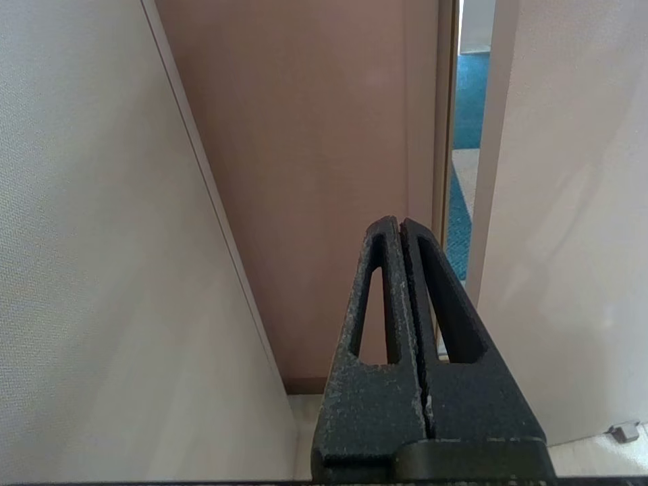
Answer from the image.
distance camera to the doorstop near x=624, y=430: 0.85 metres.
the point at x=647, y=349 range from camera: 0.71 metres.
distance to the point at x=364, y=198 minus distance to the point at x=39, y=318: 0.40 metres.
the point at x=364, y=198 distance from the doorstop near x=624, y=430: 0.73 metres.
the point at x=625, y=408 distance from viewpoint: 0.83 metres.
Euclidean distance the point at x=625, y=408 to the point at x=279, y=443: 0.68 metres.
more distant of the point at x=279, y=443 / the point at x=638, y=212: The point at x=279, y=443.
